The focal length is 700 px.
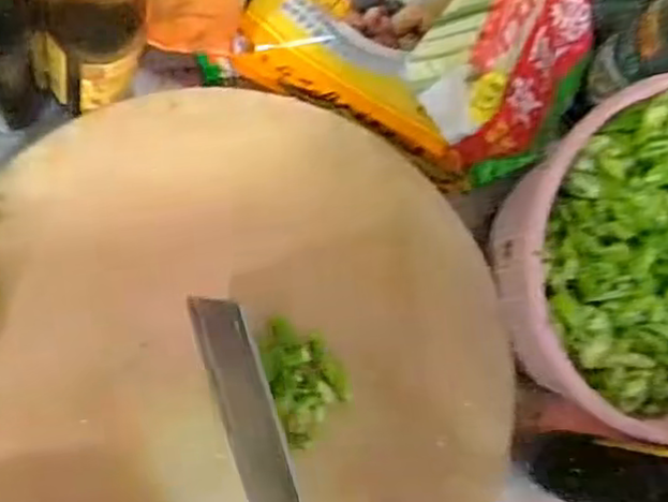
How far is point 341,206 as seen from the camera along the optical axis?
55.8 cm

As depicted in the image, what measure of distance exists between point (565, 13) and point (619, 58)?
6.1cm

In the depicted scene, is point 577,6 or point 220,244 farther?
point 577,6

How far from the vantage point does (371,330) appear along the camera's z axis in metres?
0.570

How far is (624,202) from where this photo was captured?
1.876ft

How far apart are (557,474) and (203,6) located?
47.2 cm

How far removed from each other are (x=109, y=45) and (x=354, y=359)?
29.1cm

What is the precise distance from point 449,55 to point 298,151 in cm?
11.2

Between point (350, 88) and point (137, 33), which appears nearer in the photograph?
point (137, 33)

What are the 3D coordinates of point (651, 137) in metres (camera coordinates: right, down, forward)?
(0.206, -0.067, 0.588)

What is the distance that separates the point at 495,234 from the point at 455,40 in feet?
0.536

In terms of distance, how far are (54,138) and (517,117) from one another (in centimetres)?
34.4

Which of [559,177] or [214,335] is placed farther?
[559,177]

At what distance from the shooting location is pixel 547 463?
640mm

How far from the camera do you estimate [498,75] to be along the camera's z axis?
56.2 centimetres

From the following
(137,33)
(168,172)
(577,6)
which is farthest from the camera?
(577,6)

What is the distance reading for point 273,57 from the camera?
0.572 meters

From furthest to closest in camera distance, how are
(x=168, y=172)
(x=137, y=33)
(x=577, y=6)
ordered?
(x=577, y=6)
(x=168, y=172)
(x=137, y=33)

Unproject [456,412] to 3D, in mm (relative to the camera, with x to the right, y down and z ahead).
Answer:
(92, 131, 583)

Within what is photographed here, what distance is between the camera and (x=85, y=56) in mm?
435

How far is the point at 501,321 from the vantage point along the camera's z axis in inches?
23.33

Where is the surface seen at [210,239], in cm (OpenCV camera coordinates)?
(-9.7, -0.8, 54.7)

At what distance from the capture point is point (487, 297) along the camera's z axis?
59.3cm
